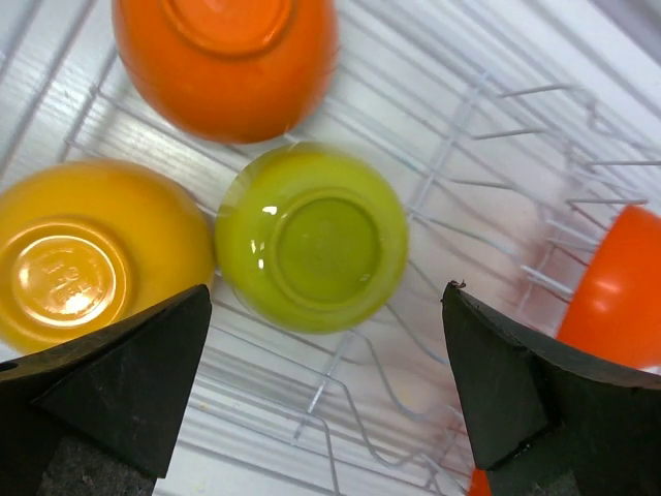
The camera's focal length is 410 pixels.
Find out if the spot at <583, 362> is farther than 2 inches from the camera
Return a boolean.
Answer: true
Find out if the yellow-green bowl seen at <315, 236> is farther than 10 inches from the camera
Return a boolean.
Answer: false
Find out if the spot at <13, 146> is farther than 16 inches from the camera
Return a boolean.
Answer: false
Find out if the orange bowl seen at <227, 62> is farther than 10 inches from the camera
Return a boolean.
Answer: false
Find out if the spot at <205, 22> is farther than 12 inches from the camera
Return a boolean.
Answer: false
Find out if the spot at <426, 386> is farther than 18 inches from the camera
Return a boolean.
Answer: false
